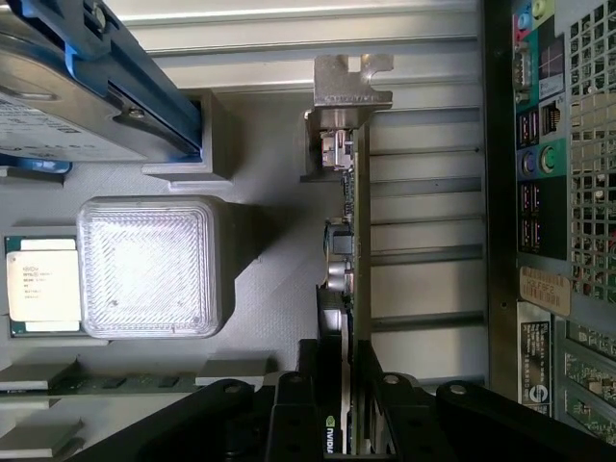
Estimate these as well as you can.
In the real scene, the gpu seen at (351, 225) and the processor seen at (40, 280) are separated by 0.163 m, point to point.
The z-distance from the camera to pixel (91, 30) is 0.085 m.
The range from the camera to pixel (87, 402) is 0.214 m.
